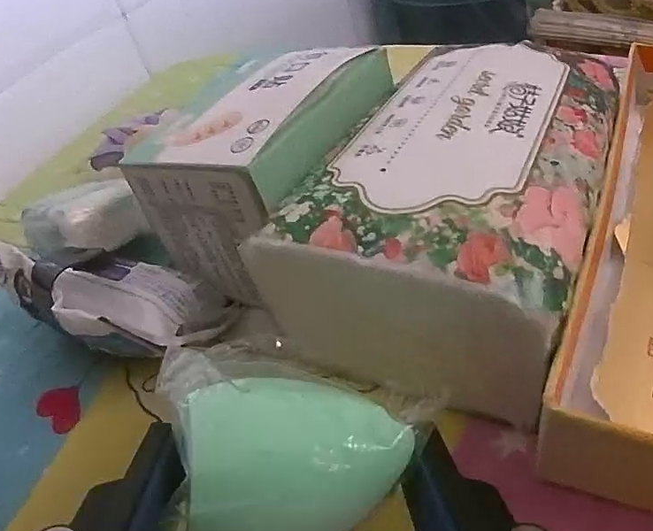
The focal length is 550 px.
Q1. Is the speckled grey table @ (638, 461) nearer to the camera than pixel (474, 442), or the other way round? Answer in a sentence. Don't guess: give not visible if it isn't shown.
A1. not visible

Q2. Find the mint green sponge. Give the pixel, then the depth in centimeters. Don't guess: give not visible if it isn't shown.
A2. (284, 468), 9 cm

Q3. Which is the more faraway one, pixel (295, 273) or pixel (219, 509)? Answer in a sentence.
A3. I think pixel (295, 273).

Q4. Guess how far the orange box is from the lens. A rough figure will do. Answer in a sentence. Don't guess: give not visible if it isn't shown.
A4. It's 14 cm away.

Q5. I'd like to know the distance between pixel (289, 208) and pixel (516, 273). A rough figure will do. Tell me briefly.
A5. Roughly 6 cm in a straight line.

